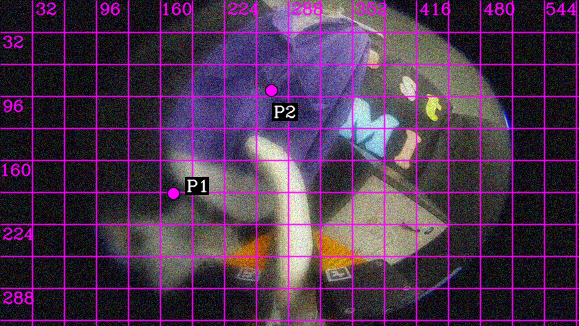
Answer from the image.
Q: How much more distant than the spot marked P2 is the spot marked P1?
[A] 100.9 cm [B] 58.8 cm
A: B
